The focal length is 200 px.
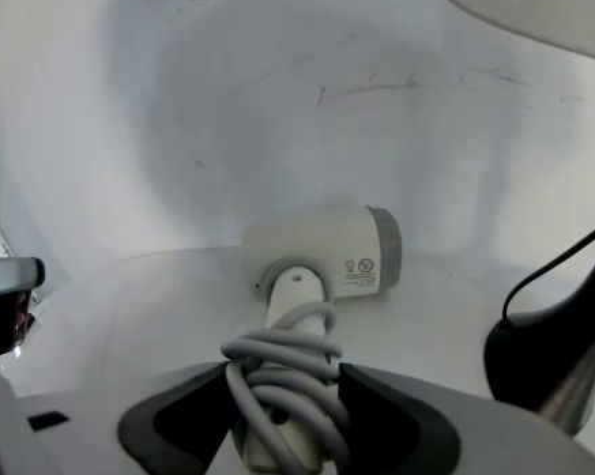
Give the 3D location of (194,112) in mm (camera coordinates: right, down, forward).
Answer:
(-117, -149, 207)

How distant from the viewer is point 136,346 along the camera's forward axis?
156 millimetres

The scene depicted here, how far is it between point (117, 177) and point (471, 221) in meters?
0.517

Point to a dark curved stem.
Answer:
(592,317)

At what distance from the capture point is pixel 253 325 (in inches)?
6.43

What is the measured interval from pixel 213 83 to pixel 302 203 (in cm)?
16.7

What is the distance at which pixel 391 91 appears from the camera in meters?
0.161

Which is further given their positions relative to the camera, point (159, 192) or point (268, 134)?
point (159, 192)

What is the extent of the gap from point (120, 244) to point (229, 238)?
1.010 ft

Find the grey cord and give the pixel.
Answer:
(286, 377)

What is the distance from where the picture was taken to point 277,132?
204mm

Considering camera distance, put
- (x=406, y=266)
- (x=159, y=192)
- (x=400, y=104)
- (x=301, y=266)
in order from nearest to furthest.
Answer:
(x=301, y=266) → (x=400, y=104) → (x=406, y=266) → (x=159, y=192)

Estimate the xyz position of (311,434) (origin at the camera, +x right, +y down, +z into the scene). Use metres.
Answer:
(0.006, 0.080, 0.060)

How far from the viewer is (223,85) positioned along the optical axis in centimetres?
18.7

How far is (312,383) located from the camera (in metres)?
0.071

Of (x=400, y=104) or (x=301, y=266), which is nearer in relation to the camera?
(x=301, y=266)

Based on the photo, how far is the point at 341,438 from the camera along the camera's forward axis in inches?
2.28

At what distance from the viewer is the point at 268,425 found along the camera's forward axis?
0.059m

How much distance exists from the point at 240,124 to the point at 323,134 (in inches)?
3.51
